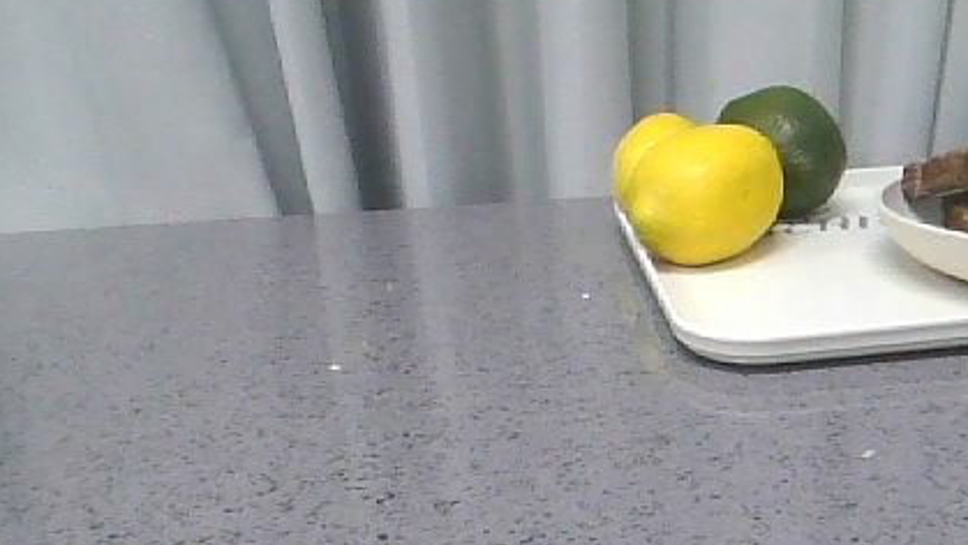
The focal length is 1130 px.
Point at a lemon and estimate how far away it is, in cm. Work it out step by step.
Location: (705, 185)
Edges: (632, 218), (779, 169)
Span in the image = √((779 − 632)² + (218 − 169)²) = 155 px
Actual span ≈ 7.5 cm
Depth = focal length × actual span / span in the image = 1130 × 7.5 / 155 = 54.7 cm
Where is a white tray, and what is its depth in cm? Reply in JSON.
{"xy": [823, 287], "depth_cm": 50.4}
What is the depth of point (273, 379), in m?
0.438
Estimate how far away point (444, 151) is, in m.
0.707
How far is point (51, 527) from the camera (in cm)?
33.5
